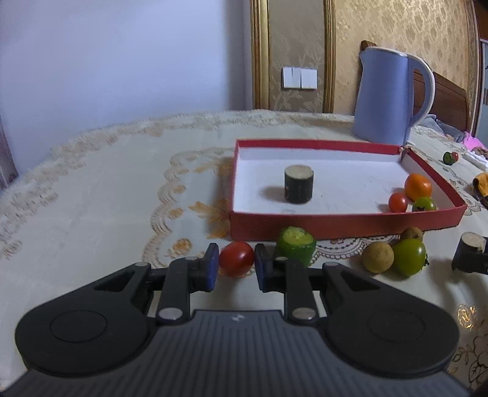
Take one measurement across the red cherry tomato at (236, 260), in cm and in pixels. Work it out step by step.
Real size ≈ 2.3 cm
Endpoints: (236, 241), (236, 276)
Size in the image = 276 − 241 = 35 px
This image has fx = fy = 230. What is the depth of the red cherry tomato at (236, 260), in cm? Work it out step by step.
Distance from the camera = focal length × real size ÷ size in the image = 230 × 2.3 ÷ 35 = 15.1 cm
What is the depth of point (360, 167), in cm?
33.0
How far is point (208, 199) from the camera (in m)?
0.266
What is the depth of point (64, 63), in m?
0.621
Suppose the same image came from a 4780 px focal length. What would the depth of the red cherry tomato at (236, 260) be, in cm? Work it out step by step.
Distance from the camera = focal length × real size ÷ size in the image = 4780 × 2.3 ÷ 35 = 314.1 cm
